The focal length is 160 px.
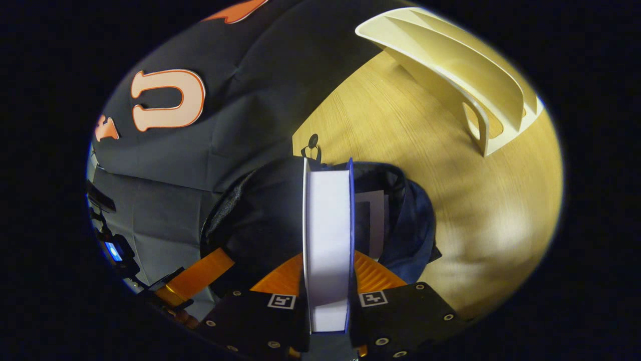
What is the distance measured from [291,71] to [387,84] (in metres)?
0.262

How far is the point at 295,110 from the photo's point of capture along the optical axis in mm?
527

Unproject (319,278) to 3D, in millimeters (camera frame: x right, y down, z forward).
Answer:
(-2, 76, 98)

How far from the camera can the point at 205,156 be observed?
0.514 metres

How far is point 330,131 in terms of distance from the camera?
0.471 metres

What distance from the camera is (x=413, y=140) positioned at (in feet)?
0.846

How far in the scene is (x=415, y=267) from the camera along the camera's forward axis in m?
0.184

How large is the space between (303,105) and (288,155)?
1.013 ft

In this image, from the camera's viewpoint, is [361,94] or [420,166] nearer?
[420,166]

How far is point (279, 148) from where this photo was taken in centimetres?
70.8

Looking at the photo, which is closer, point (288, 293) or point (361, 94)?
point (288, 293)

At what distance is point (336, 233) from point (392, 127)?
29.6cm

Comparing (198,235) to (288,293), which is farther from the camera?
(198,235)

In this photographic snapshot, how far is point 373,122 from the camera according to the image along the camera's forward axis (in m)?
0.340

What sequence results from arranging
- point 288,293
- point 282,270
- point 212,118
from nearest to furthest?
point 288,293 < point 282,270 < point 212,118

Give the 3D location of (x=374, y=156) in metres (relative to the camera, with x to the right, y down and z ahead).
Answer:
(0.116, -0.071, 0.334)

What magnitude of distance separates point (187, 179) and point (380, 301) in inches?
31.67

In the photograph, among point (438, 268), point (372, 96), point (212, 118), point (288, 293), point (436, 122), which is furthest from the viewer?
point (212, 118)

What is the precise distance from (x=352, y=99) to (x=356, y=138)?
15.1 cm

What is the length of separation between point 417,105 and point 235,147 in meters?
0.635

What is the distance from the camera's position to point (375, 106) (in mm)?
336

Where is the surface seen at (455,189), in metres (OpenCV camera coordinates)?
(0.213, 0.008, 0.189)

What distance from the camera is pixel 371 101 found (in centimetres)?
34.3
